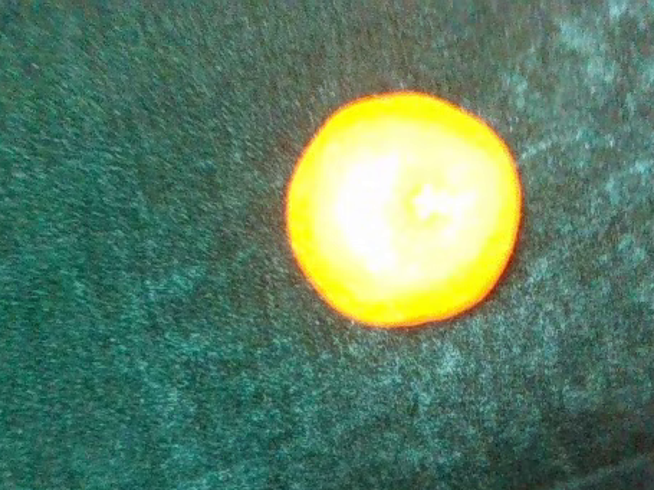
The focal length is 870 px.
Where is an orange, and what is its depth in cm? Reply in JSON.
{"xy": [404, 200], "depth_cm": 26.2}
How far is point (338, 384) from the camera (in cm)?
32.0
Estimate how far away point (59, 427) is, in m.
0.310
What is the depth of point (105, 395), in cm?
31.0
